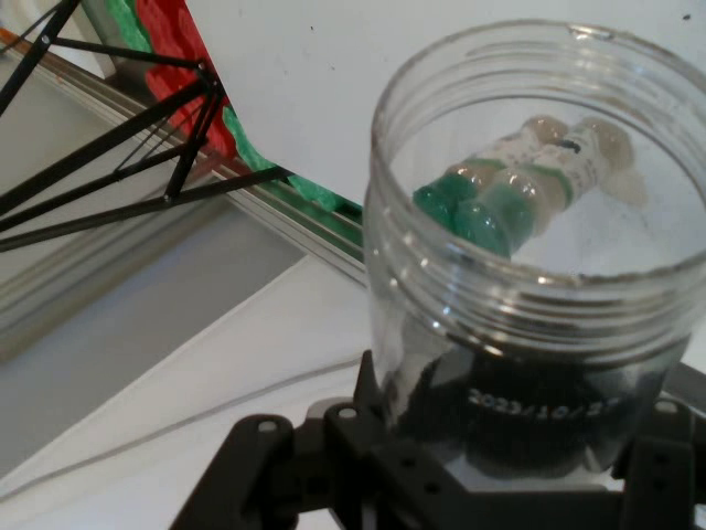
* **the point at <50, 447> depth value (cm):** 82
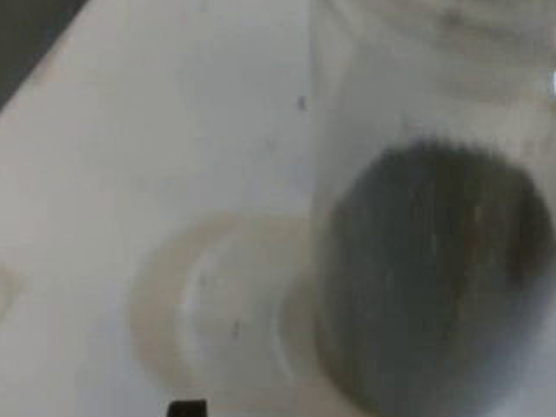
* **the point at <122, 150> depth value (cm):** 35
